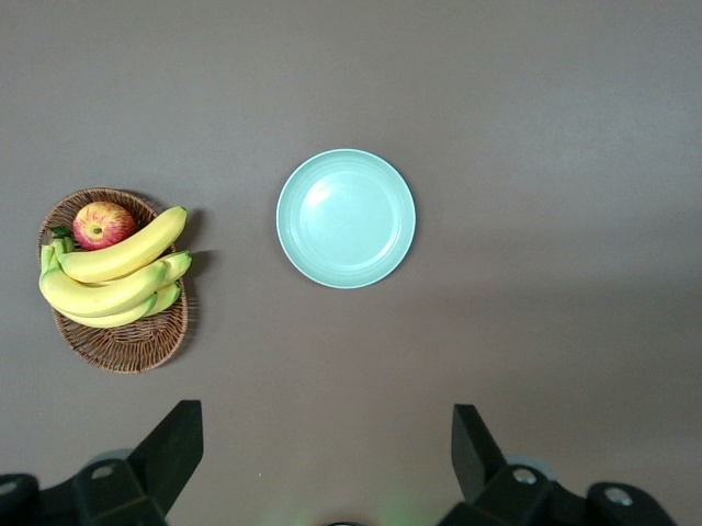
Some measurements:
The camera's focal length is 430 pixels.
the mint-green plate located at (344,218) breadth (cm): 19.8
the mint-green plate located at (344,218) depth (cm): 62.9
